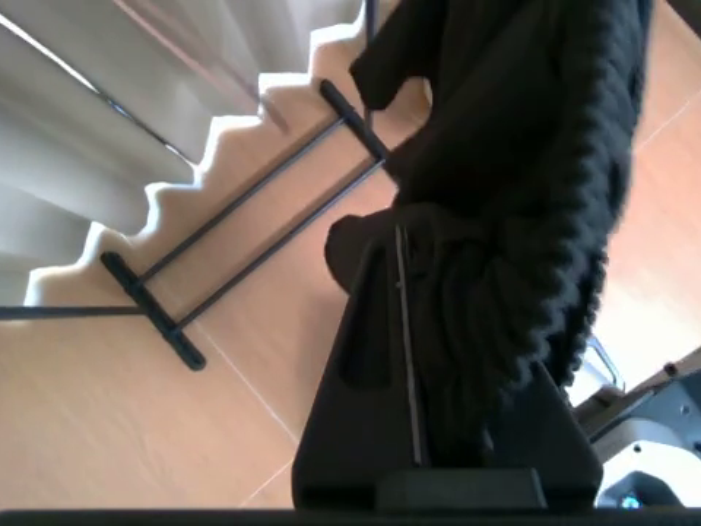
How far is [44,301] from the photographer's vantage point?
135.6 cm

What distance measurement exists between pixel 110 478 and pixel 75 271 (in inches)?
22.03

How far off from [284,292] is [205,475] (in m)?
0.518

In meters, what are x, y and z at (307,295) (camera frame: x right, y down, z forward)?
(-0.116, 0.089, 1.335)

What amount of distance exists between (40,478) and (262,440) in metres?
0.580

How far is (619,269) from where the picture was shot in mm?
1299

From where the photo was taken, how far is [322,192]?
4.477ft

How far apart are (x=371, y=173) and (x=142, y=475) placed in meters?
1.013

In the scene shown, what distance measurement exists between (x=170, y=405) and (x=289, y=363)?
0.334 m

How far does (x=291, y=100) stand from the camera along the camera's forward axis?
54.86 inches

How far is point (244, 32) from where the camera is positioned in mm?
1131

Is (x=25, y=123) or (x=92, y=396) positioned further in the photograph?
(x=92, y=396)

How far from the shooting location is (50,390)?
1329mm

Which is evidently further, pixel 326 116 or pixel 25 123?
pixel 326 116

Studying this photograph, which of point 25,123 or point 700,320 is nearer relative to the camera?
point 25,123

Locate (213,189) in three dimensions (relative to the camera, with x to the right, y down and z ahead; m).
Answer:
(-0.379, -0.208, 1.375)

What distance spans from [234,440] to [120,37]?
969mm

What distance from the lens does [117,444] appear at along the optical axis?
1301 millimetres

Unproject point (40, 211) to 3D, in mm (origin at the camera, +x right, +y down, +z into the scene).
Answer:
(-672, -113, 1086)

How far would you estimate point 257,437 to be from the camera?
4.233 feet

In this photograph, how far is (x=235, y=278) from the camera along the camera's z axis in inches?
52.80
